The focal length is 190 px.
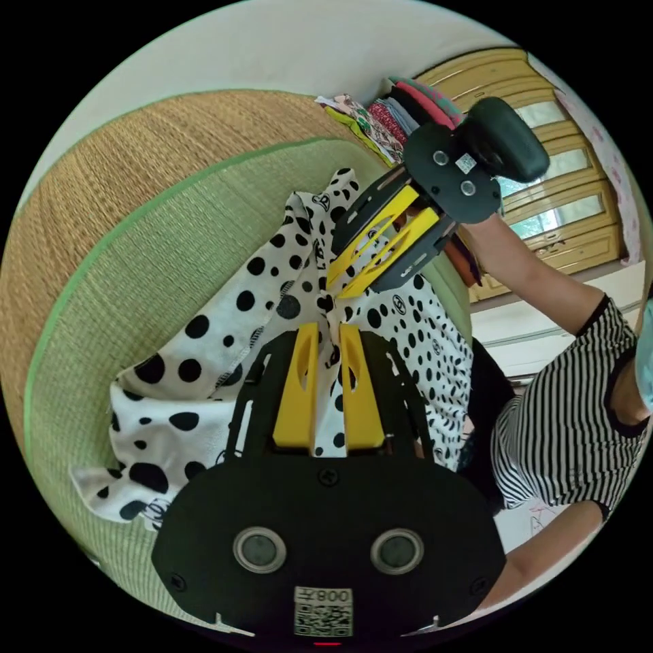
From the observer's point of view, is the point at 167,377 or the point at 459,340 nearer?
the point at 167,377

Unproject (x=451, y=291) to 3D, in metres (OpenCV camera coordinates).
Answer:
(0.404, -0.135, 0.559)

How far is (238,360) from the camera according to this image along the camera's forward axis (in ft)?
0.552

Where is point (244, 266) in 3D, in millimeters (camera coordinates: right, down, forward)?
(-90, -67, 179)

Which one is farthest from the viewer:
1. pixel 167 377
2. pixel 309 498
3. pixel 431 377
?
pixel 431 377

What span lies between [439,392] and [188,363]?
0.467 meters

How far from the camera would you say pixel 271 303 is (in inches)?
7.86

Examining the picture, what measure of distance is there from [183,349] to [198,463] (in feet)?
0.337

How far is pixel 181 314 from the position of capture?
0.142m

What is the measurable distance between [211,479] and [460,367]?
614 millimetres

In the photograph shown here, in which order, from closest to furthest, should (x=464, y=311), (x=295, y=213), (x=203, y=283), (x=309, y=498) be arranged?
(x=309, y=498), (x=203, y=283), (x=295, y=213), (x=464, y=311)

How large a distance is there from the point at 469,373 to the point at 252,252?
2.149 feet

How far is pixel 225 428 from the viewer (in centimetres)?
14.3

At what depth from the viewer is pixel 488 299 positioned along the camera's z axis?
5.432 ft

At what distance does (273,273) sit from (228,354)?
102mm

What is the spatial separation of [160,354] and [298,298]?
15.7 cm

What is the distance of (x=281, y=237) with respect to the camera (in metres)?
0.209

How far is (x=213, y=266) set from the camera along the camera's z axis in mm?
166

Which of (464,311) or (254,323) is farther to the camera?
(464,311)

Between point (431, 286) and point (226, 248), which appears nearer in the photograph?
point (226, 248)

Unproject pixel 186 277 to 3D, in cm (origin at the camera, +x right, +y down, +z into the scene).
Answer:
(-14.0, -5.2, 14.8)

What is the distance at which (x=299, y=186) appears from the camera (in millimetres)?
255

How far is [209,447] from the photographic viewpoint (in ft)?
0.427
